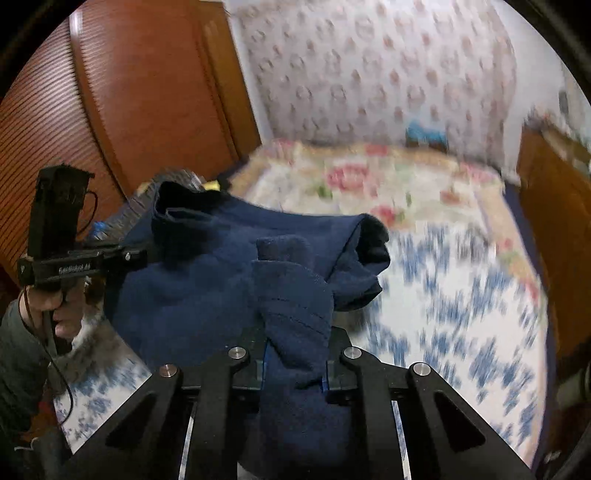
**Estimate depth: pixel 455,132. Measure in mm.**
1173 mm

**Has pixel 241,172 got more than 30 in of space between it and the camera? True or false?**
true

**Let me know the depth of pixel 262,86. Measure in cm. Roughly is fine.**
165 cm

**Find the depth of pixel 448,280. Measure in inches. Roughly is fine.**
14 in

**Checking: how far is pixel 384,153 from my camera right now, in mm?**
1003 mm

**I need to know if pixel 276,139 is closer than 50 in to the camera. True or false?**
false

